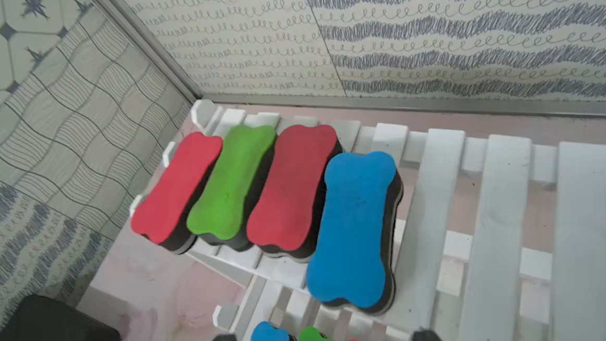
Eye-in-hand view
Kindly provide the distance between the red eraser seen at (x=293, y=188) and the blue eraser seen at (x=352, y=230). Give it in m. Round it.
Answer:
0.04
how wide the blue eraser seen at (x=352, y=230) is in m? Round it.
Answer:
0.03
Compare the depth of the red eraser seen at (x=293, y=188) and the blue eraser seen at (x=352, y=230). Which is farther?
Answer:
red eraser
So how long's the blue eraser seen at (x=352, y=230) in m? Round it.
Answer:
0.07
What's the overall length of the red eraser seen at (x=293, y=188) in m? Round it.
Answer:
0.07
